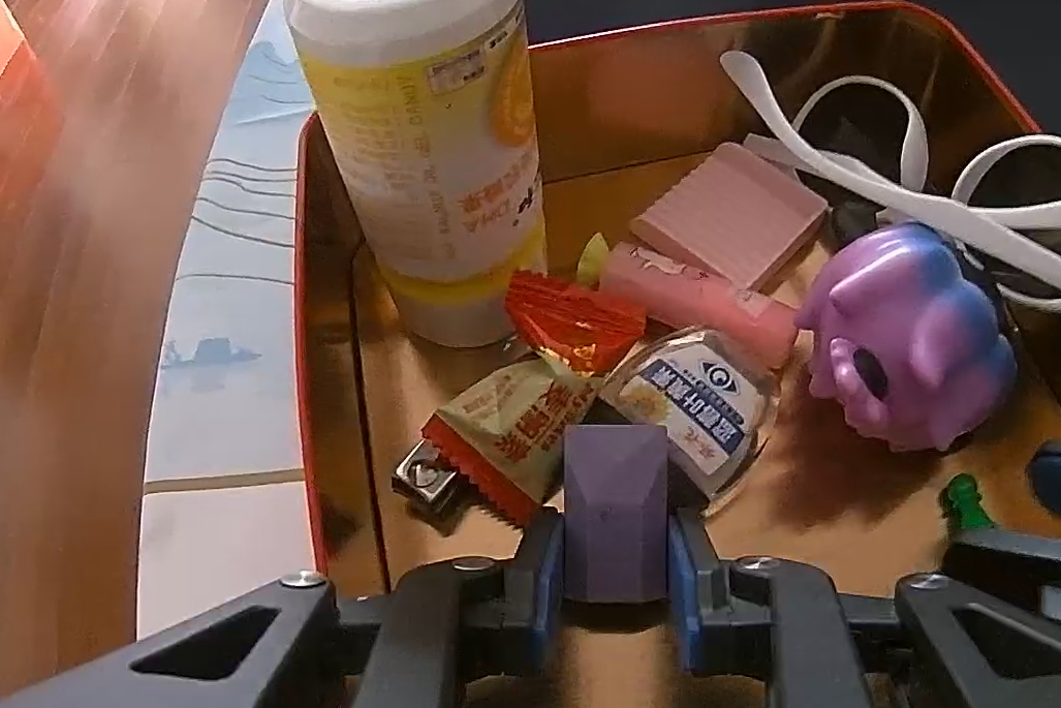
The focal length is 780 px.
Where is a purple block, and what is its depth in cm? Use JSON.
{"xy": [616, 517], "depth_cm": 15.0}
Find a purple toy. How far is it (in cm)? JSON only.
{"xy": [907, 341], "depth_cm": 15.4}
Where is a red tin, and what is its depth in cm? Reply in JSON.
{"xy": [898, 45], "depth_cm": 21.1}
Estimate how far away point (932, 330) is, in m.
0.15
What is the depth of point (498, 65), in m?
0.14
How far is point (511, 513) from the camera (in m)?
0.18
